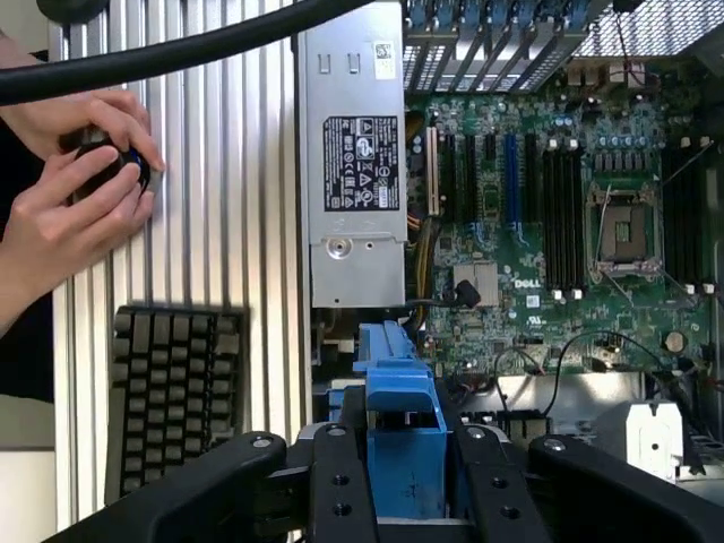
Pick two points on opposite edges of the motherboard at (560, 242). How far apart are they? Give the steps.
Actual size ≈ 26.5 cm
Endpoints: (558, 88), (562, 346)
Apparent size = √((562 - 558)² + (346 - 88)²) = 258 px
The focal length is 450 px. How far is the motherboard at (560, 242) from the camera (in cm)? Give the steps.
Distance from the camera = focal length · actual size / apparent size = 450 · 26.5 / 258 = 46.2 cm
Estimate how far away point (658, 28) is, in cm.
36.1
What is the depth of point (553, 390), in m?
0.46
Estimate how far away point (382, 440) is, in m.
0.11
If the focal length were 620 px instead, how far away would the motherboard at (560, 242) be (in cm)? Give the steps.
Distance from the camera = focal length · actual size / apparent size = 620 · 26.5 / 258 = 63.7 cm
